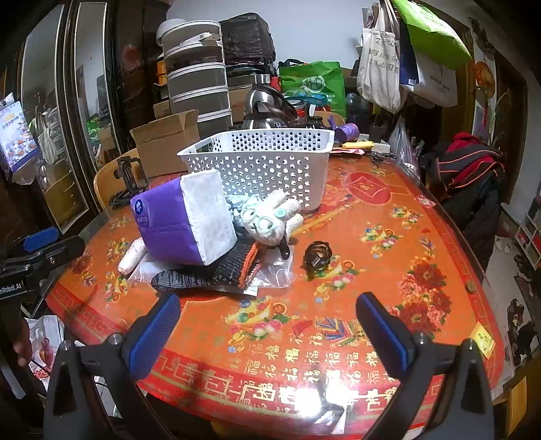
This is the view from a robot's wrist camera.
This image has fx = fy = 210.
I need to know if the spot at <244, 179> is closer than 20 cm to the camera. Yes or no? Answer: No.
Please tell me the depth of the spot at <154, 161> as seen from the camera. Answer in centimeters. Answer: Close to 62.4 cm.
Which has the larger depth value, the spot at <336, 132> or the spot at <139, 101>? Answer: The spot at <139, 101>, it's more distant.
